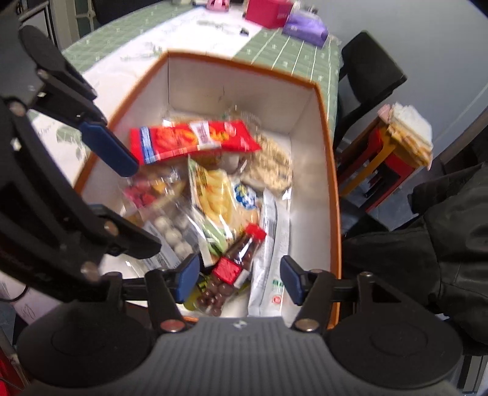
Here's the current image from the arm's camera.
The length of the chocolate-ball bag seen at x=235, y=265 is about 10 cm.
